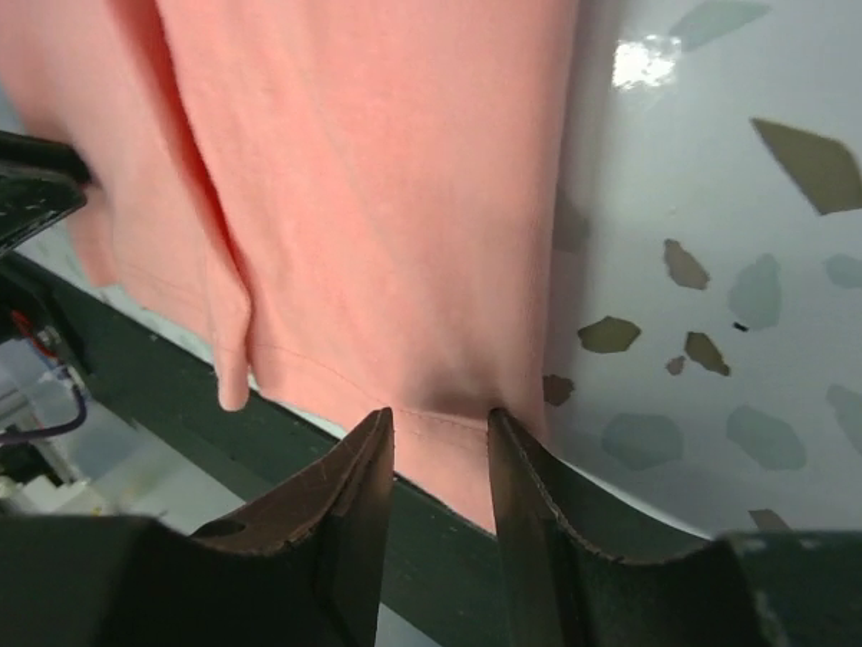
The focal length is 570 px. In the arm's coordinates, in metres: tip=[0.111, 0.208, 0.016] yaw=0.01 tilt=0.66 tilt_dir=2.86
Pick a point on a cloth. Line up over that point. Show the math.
Cloth: pixel (379, 137)
Where the gripper would land: (449, 412)
Gap right in the picture ≈ -0.018 m
Gap up in the picture ≈ 0.070 m
Picture right, in the arm's axes = (cos(yaw), sin(yaw)) = (cos(0.01), sin(0.01)) = (1.000, 0.010)
Picture up, in the arm's axes = (-sin(yaw), cos(yaw)) = (-0.010, 1.000)
Move = gap right · picture right + gap up · picture up = -0.018 · (1.000, 0.010) + 0.070 · (-0.010, 1.000) = (-0.019, 0.070) m
New position = tip + move = (0.111, 0.208) + (-0.019, 0.070) = (0.092, 0.278) m
Distance to move = √((-0.019)² + 0.070²) = 0.073 m
Already lined up (within 0.02 m)? 0.073 ≥ 0.02, so no
